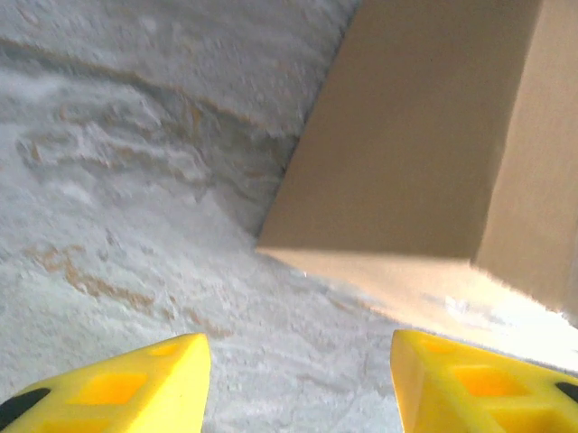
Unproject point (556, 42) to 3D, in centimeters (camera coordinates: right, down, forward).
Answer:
(8.7, -5.8, 11.6)

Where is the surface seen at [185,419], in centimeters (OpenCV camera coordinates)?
(-2.3, 4.3, 7.5)

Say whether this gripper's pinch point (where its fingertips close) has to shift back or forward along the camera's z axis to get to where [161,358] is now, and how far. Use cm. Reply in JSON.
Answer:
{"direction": "back", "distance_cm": 1.8}

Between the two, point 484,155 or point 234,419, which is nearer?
point 484,155

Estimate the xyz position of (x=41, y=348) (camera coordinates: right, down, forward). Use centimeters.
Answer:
(-13.5, 7.0, 18.7)

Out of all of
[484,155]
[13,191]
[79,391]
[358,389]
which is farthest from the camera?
[358,389]

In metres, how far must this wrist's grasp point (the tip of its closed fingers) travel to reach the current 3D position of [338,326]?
0.181

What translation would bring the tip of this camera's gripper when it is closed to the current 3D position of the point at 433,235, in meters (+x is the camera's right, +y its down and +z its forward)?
(0.043, -0.029, 0.019)

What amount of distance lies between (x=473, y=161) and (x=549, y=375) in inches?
2.58

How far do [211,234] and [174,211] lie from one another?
2.7cm

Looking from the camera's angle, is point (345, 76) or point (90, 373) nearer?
point (90, 373)

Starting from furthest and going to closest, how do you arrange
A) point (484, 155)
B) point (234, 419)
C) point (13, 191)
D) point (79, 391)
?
point (234, 419) > point (13, 191) > point (484, 155) > point (79, 391)

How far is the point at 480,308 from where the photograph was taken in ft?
0.437

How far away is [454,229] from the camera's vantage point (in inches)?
4.15

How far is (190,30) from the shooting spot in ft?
0.770

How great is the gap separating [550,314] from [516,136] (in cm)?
5.6

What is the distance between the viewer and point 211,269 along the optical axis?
22.8 cm

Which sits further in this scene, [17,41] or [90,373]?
[17,41]

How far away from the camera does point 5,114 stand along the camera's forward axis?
18.9 centimetres

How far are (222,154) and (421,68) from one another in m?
0.134

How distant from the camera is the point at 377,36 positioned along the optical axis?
221mm

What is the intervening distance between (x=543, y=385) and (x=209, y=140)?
21.6 centimetres

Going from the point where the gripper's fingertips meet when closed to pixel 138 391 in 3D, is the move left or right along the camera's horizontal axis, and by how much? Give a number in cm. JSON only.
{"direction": "left", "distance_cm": 2.9}

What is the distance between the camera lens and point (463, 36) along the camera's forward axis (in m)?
0.142

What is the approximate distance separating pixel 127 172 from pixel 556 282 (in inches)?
8.41

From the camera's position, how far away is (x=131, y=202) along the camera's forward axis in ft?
0.694

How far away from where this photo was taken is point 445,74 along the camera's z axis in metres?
0.141
